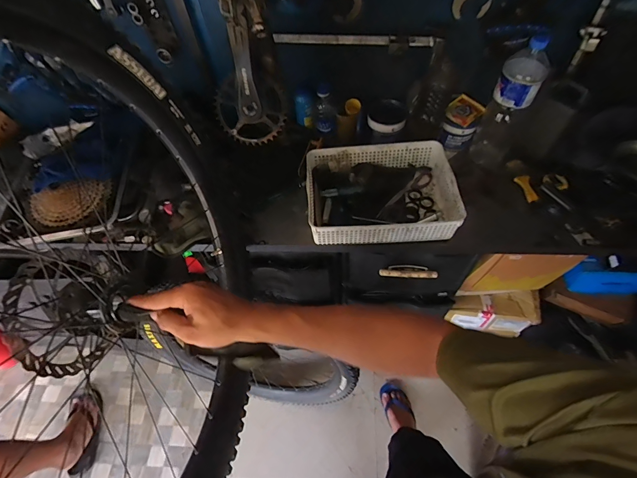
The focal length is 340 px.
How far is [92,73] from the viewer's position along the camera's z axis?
0.438 m

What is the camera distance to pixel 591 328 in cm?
110.0

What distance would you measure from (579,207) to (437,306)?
41.6cm

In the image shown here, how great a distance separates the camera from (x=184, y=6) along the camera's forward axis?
74.5 cm

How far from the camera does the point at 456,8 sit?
74.1 cm

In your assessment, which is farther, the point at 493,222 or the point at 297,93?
the point at 297,93

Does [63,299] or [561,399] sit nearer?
[561,399]

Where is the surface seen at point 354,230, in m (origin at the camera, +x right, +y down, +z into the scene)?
(0.076, -0.018, 0.717)

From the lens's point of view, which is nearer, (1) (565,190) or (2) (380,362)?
(2) (380,362)

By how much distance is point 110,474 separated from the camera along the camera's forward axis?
1282mm

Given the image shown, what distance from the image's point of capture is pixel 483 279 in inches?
38.18

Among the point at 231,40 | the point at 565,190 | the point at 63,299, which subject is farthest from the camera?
the point at 565,190

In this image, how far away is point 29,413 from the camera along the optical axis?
53.61 inches

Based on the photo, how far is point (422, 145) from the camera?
2.760 ft

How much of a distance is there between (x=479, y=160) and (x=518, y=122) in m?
0.121

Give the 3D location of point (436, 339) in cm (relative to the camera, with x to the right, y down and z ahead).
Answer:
(13.3, 11.3, 38.7)

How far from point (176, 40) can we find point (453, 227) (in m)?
0.761

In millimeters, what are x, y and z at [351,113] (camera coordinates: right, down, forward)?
(87, -336, 921)

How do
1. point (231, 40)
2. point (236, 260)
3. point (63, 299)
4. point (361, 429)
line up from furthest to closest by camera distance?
point (361, 429) → point (236, 260) → point (231, 40) → point (63, 299)

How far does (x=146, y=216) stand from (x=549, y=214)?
955 mm

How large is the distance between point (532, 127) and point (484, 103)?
0.130 metres

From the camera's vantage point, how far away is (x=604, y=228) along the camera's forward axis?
2.521 feet

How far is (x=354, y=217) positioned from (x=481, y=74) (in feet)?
1.480
